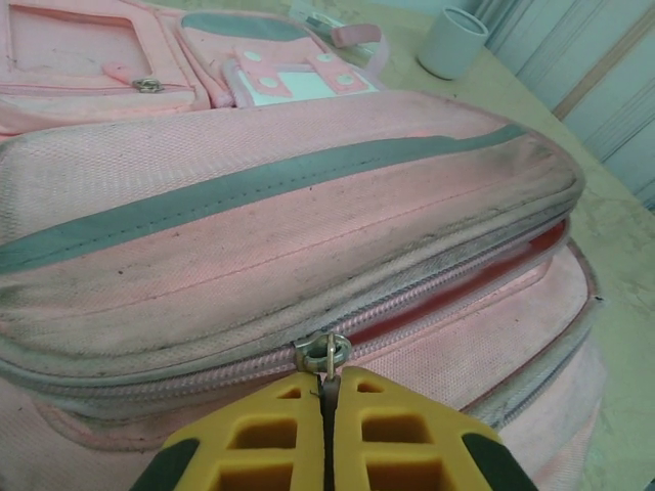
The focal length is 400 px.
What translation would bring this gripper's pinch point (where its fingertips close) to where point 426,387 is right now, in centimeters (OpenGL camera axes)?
(2.8, -0.6, -1.7)

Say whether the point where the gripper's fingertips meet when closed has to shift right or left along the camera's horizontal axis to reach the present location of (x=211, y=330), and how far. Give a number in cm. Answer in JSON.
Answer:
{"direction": "left", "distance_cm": 2.9}

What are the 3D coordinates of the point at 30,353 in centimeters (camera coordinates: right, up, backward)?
(-7.0, -2.6, -9.4)

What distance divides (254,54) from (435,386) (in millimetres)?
252

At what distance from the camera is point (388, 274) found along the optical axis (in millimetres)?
110

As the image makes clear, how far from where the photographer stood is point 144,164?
0.492 feet

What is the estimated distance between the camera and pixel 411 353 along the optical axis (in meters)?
0.115

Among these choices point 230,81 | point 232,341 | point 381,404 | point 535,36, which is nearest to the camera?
point 381,404

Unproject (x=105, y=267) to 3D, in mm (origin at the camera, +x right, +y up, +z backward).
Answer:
(-61, -7, -111)

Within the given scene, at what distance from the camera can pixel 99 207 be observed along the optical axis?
12.8cm

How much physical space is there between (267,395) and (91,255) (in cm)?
7.0

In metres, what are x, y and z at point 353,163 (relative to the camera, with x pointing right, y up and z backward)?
(0.011, 0.030, -0.150)

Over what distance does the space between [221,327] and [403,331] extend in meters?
0.051

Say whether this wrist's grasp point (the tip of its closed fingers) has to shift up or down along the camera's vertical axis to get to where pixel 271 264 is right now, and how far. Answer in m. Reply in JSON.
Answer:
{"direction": "up", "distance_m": 0.028}

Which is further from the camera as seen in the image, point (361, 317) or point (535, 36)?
point (535, 36)

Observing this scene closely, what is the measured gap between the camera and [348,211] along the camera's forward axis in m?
0.137

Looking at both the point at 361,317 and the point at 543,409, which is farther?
the point at 543,409

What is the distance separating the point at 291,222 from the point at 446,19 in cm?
52.8

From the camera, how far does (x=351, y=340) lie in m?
0.104

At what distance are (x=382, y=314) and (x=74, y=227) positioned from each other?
95 millimetres

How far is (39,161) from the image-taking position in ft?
0.466

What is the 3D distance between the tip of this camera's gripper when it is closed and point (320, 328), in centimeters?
1.4

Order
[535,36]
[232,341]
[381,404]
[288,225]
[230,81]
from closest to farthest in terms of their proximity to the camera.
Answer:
[381,404] < [232,341] < [288,225] < [230,81] < [535,36]

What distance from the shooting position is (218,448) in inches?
2.41

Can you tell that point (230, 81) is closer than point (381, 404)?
No

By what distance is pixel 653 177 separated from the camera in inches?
24.21

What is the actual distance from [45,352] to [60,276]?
0.072 feet
